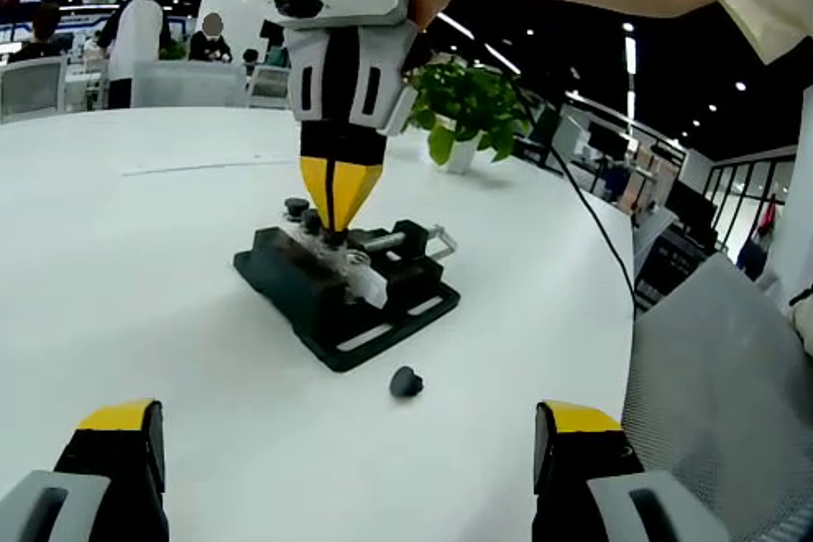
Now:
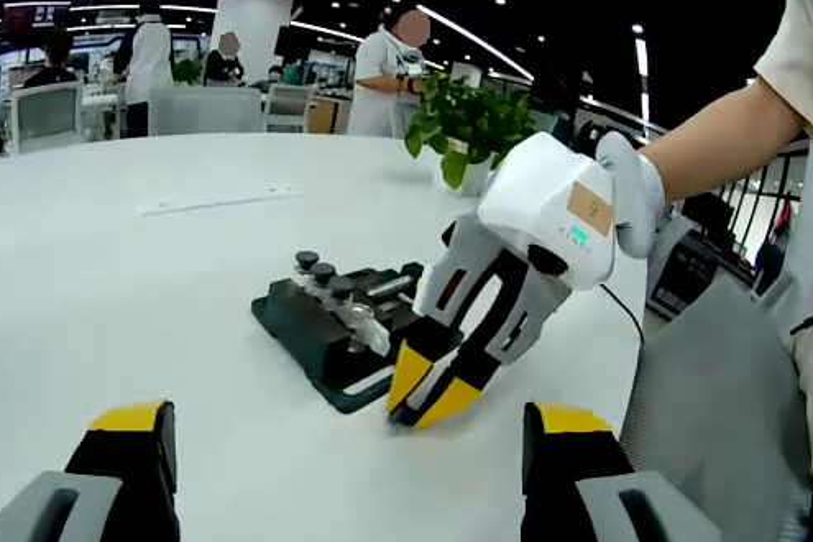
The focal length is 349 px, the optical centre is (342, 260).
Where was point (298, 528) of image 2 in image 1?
[290, 501]
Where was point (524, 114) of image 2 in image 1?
[514, 95]
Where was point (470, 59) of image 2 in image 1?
[456, 50]
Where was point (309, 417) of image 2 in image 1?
[301, 377]
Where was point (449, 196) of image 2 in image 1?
[435, 172]
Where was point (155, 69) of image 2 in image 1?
[140, 46]
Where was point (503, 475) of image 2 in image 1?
[511, 441]
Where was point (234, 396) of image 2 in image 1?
[215, 352]
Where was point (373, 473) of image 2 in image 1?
[373, 438]
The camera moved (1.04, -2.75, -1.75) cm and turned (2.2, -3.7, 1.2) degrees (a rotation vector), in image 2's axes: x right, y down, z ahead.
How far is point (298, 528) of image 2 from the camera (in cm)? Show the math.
Match in image 1: (290, 501)
Lens distortion: too large to triangulate
Depth ≈ 14.0 cm
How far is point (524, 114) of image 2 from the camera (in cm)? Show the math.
Match in image 1: (514, 95)
Lens distortion: too large to triangulate
Depth ≈ 67.7 cm
